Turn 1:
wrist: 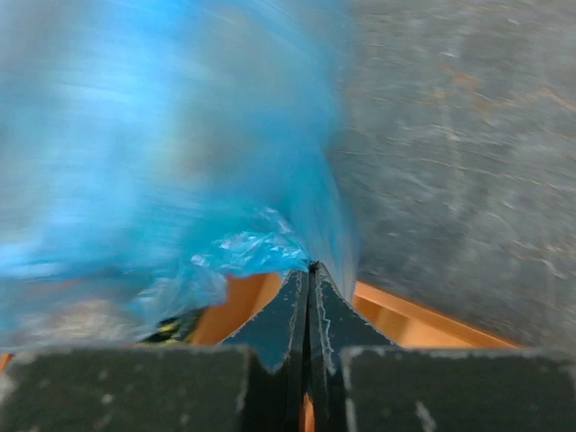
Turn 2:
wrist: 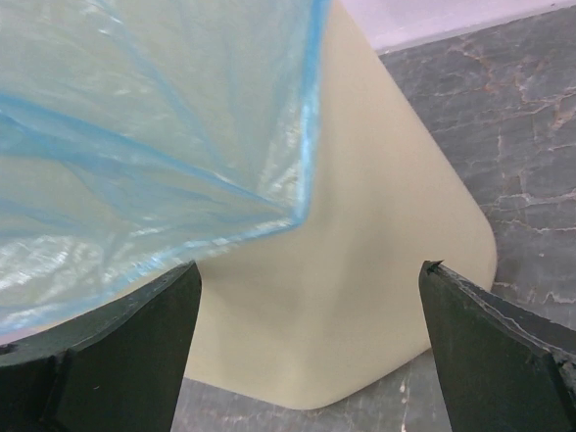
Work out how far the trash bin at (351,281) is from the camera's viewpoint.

0.180 m.

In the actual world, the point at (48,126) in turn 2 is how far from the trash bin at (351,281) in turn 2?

0.123 m.

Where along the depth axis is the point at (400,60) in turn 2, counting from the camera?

0.433 m.

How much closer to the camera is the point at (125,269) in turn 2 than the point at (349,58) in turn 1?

0.168 m.

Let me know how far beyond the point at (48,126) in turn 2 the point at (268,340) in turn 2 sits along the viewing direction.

0.091 m.

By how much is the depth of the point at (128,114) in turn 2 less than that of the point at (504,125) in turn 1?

0.129 m.

